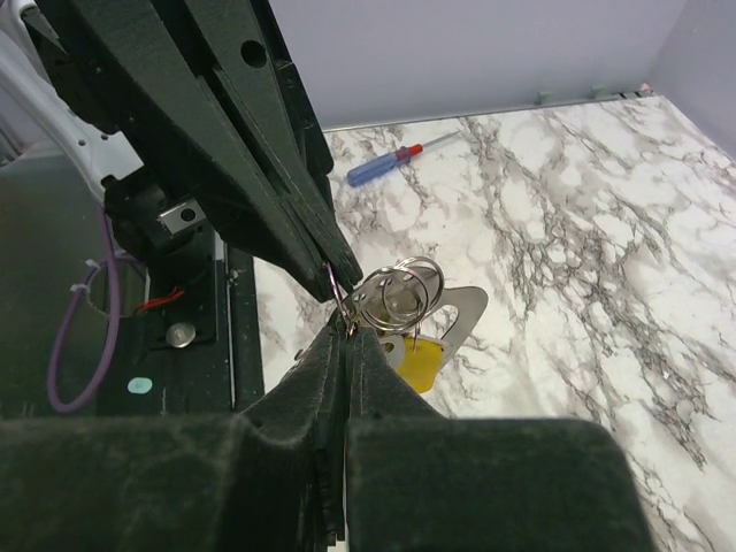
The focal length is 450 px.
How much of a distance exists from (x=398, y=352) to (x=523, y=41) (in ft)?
2.326

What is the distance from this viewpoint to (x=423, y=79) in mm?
710

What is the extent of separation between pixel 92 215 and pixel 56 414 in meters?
0.262

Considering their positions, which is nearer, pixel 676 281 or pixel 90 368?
pixel 90 368

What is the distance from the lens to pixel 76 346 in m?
0.458

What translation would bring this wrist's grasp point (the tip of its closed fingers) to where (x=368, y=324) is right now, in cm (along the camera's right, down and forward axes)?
(0.5, -0.5, -0.5)

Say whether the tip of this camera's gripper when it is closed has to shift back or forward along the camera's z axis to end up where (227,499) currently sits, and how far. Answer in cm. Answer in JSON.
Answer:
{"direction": "back", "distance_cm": 11.4}

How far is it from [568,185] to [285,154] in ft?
1.867

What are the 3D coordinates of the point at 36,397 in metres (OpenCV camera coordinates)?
(-0.322, 0.113, 0.428)

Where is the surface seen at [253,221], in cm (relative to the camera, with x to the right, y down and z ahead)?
(-4.2, -2.1, 16.0)

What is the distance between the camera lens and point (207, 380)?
1.454ft

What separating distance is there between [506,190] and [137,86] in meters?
0.542

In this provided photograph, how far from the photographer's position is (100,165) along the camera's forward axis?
386mm

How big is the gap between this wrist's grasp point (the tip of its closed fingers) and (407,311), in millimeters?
20

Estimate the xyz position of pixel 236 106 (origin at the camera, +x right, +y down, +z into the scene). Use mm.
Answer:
(-43, -55, 144)

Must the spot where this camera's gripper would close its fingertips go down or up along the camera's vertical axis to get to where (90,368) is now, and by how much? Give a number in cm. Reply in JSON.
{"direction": "down", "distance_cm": 7.0}

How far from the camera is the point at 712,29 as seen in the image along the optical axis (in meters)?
0.673

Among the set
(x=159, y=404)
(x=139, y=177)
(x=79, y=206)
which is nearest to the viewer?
(x=139, y=177)

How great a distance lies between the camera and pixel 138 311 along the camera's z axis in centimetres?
48.6

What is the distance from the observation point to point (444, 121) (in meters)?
0.701

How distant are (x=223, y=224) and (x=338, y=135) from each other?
53.4 centimetres

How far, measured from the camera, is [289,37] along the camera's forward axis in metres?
0.618

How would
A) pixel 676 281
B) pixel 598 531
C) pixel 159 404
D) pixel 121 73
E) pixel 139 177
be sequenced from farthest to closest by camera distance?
pixel 676 281 → pixel 159 404 → pixel 139 177 → pixel 121 73 → pixel 598 531

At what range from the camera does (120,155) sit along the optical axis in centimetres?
39.2

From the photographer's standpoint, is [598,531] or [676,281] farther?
[676,281]

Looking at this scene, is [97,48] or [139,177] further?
[139,177]

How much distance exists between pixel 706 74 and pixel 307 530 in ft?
2.948
